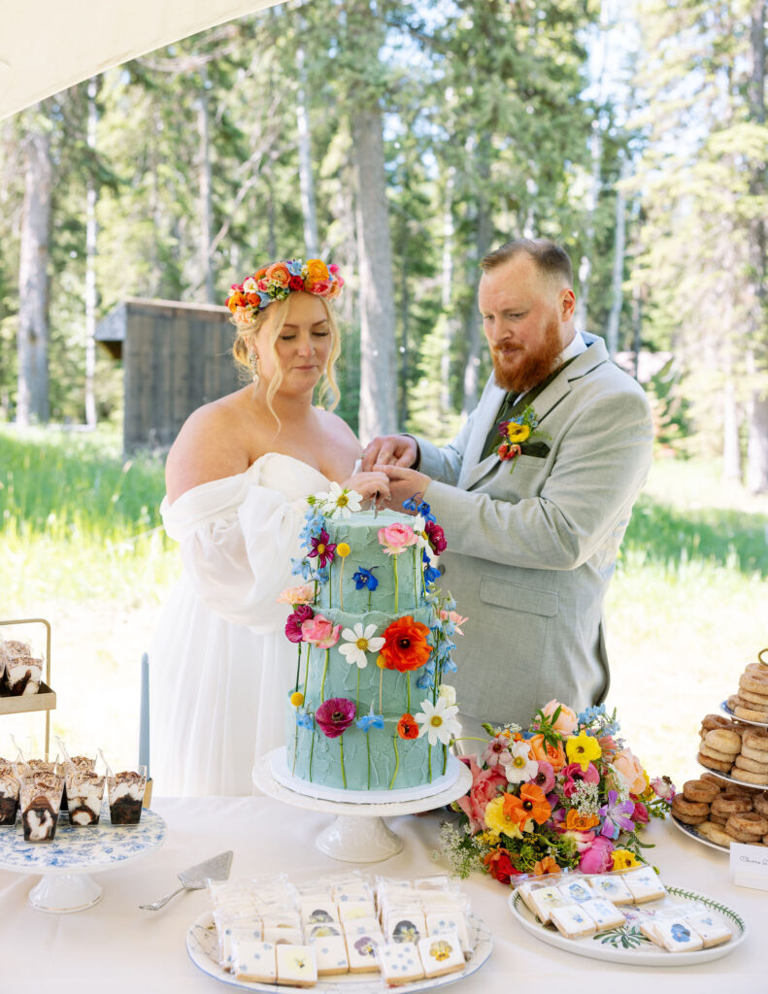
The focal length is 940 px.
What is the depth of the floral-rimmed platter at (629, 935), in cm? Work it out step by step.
Opposite edges: (527, 930), (745, 924)
True span ≈ 37.0 cm
Span in pixels = √((745 − 527)² + (930 − 924)²) = 218 px
Distance = focal length × true span / span in pixels = 940 × 37.0 / 218 = 159.5 cm
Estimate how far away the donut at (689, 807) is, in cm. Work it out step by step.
Opposite edges: (671, 803), (707, 817)
True span ≈ 8.6 cm
Span in pixels = √((707 − 671)² + (817 − 803)²) = 39 px
Distance = focal length × true span / span in pixels = 940 × 8.6 / 39 = 207.3 cm
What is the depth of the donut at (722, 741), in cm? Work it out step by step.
Opposite edges: (704, 737), (741, 744)
True span ≈ 8.4 cm
Span in pixels = √((741 − 704)² + (744 − 737)²) = 38 px
Distance = focal length × true span / span in pixels = 940 × 8.4 / 38 = 207.8 cm
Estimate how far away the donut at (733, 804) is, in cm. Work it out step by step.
Opposite edges: (711, 805), (751, 802)
True span ≈ 9.0 cm
Span in pixels = √((751 − 711)² + (805 − 802)²) = 40 px
Distance = focal length × true span / span in pixels = 940 × 9.0 / 40 = 211.5 cm
